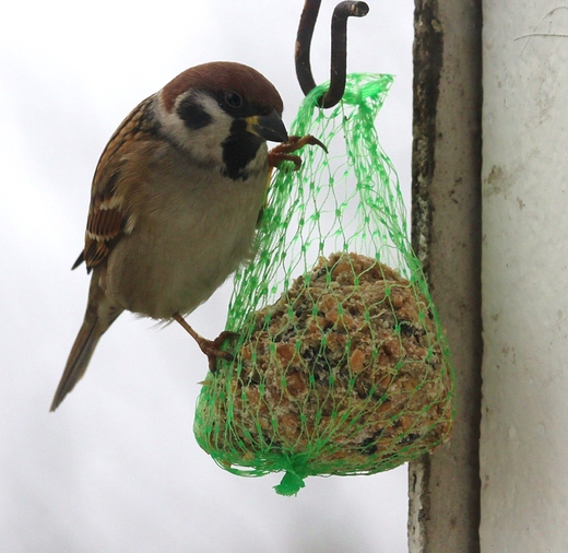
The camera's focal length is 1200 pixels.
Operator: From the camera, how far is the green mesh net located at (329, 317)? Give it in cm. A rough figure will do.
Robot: It's about 33 cm away.
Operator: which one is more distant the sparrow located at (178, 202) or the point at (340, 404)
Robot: I think the sparrow located at (178, 202).
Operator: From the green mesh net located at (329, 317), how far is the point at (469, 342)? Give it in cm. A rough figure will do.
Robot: Around 7 cm, point to point.
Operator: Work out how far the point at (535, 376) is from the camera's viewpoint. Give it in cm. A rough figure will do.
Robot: Maybe 34 cm.
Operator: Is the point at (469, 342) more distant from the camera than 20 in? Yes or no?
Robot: no
